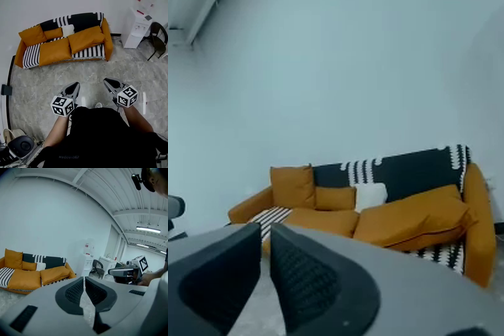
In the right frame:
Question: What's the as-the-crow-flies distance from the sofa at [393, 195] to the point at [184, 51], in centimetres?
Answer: 293.3 centimetres

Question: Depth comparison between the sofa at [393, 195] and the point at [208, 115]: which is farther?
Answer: the point at [208, 115]

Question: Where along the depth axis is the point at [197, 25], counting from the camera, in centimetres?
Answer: 144.2 centimetres

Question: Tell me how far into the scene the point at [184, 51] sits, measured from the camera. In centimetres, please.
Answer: 162.0 centimetres

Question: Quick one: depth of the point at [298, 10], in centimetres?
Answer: 111.0 centimetres

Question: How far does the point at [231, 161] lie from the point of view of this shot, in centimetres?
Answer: 220.4 centimetres

